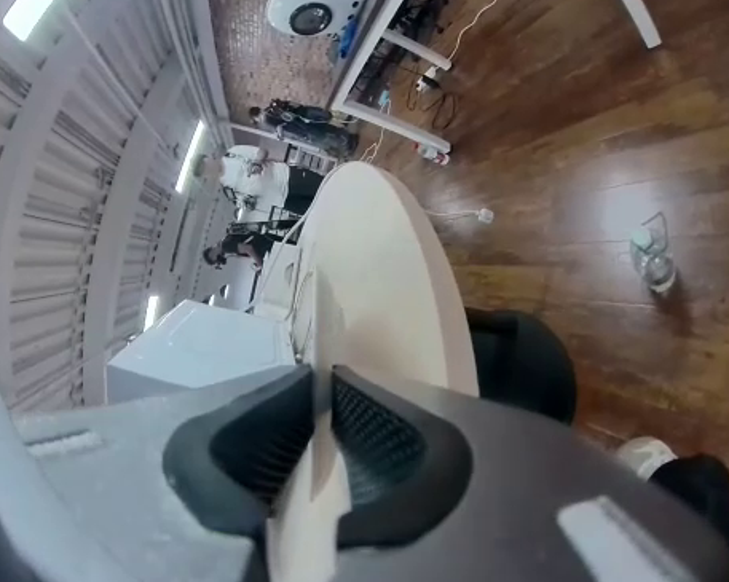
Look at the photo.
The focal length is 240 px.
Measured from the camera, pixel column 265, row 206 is 171.5cm away.
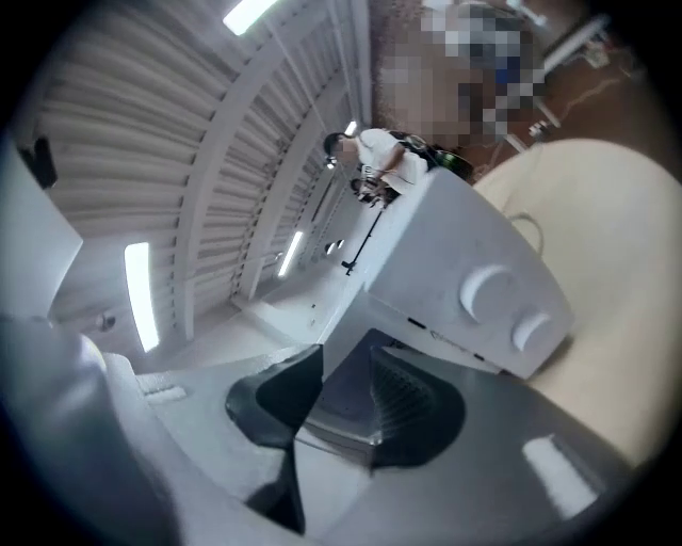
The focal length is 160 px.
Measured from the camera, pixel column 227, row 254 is 237.0cm away.
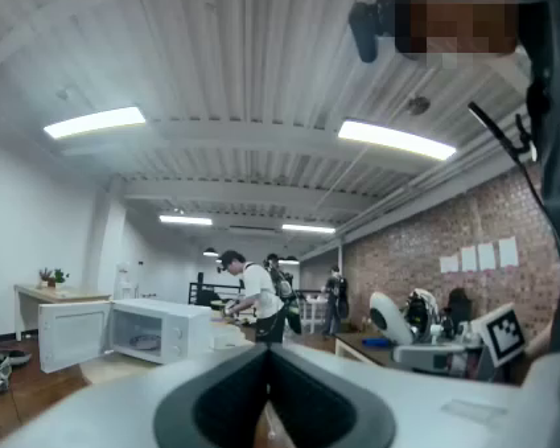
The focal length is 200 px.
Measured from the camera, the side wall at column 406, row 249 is 315.6cm away.
